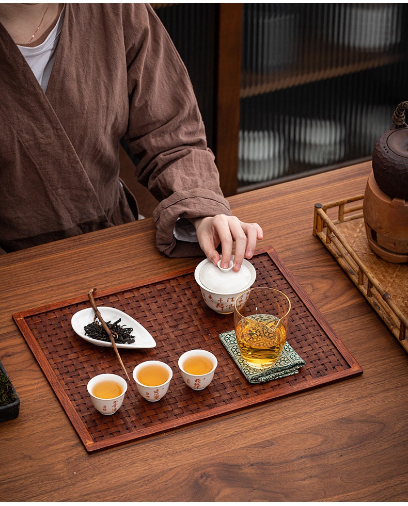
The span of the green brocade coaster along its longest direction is 13 cm.
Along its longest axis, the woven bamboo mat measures 46 cm.
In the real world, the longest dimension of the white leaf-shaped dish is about 13 cm.
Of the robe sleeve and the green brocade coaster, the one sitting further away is the robe sleeve.
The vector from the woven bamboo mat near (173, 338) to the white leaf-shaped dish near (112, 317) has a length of 10 cm.
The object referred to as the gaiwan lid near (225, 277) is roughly 9 cm long.
